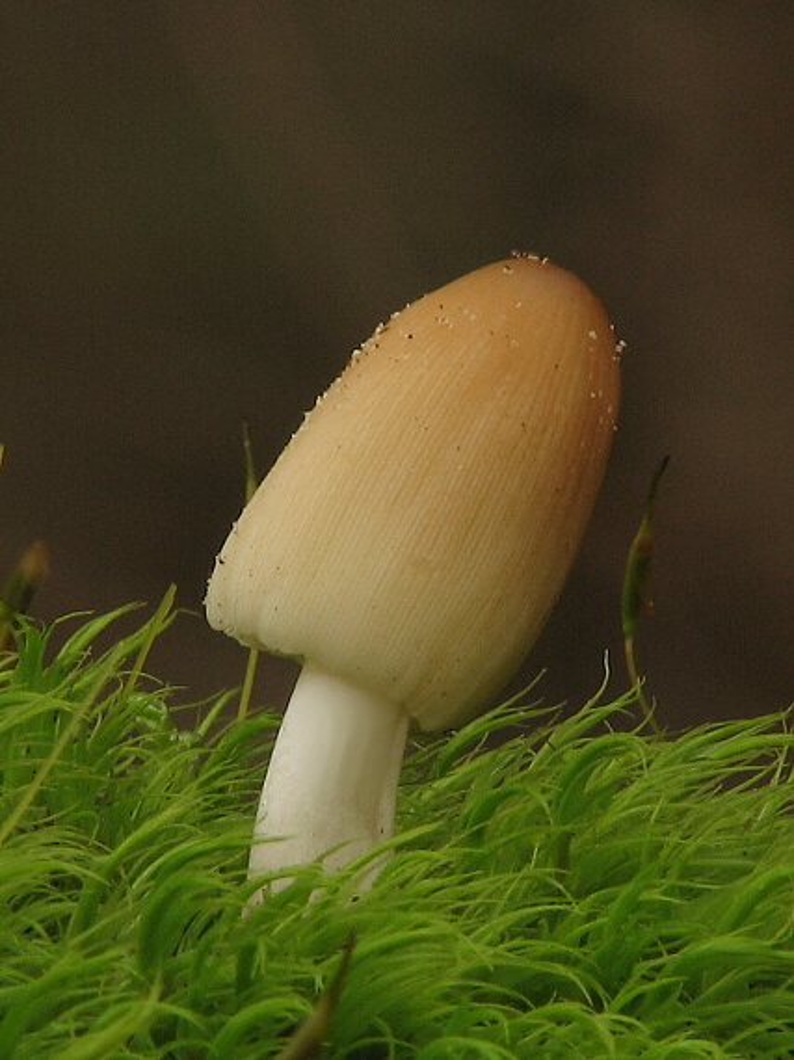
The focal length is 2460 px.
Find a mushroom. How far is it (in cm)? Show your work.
Location: (419, 540)
Opposite edges: (257, 874), (547, 261)
Span in the image = √((547 - 257)² + (874 - 261)²) = 678 px
Real span ≈ 3.7 cm
Distance = focal length × real span / span in the image = 2460 × 3.7 / 678 = 13.4 cm
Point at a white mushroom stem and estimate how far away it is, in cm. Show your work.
Location: (330, 776)
Opposite edges: (276, 889), (361, 689)
Span in the image = √((361 - 276)² + (889 - 689)²) = 217 px
Real span ≈ 1.2 cm
Distance = focal length × real span / span in the image = 2460 × 1.2 / 217 = 13.6 cm
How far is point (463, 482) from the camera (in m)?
0.13
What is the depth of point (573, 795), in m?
0.14
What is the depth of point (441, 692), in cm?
13.5
